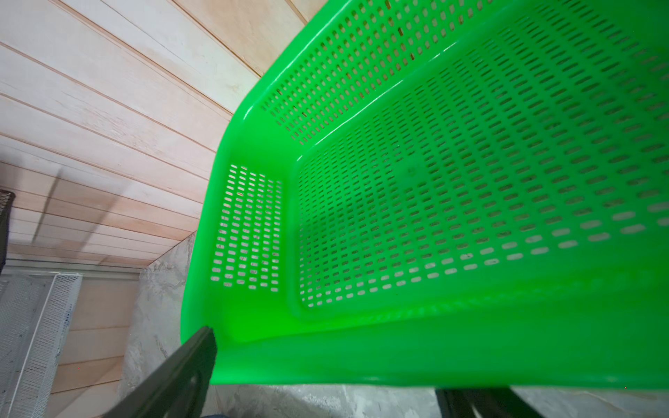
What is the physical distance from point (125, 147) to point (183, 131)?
0.304ft

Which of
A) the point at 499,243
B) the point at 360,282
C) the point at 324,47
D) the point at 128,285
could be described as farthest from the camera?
the point at 128,285

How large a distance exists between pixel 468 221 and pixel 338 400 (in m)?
0.187

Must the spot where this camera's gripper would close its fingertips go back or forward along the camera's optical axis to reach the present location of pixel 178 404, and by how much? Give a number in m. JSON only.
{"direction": "back", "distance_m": 0.021}

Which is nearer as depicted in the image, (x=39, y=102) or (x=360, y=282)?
(x=360, y=282)

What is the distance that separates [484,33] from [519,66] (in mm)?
47

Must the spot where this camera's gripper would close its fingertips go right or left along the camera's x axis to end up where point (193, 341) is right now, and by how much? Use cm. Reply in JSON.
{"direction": "left", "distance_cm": 4.3}

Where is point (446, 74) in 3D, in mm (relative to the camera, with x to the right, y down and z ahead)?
(112, -107, 205)

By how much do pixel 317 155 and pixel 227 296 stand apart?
0.175 m

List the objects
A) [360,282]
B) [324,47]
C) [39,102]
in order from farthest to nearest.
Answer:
1. [39,102]
2. [324,47]
3. [360,282]

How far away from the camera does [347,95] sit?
25.0 centimetres

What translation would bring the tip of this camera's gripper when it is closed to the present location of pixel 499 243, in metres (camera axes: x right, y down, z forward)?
(0.112, -0.028, 0.050)

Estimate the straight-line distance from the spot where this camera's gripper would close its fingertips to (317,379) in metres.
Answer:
0.018

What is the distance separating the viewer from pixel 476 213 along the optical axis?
0.157 m

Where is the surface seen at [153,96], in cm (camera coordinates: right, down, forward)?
(-19.2, -11.8, 27.4)

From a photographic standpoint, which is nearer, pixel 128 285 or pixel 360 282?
pixel 360 282

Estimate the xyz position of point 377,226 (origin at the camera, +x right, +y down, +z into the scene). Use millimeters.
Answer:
(51, 18, 204)

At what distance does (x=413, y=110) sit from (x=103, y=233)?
0.683 m

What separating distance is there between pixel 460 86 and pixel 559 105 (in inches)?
2.64

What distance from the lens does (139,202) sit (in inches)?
18.05

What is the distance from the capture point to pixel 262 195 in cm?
27.0

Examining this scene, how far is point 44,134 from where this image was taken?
0.300 metres

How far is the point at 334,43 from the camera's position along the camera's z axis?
21.3 centimetres

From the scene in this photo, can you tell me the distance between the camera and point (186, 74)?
0.256 m

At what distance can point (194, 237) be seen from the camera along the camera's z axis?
1.710 feet

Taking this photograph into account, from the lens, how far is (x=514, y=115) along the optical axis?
16.2 centimetres

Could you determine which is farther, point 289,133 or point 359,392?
point 289,133
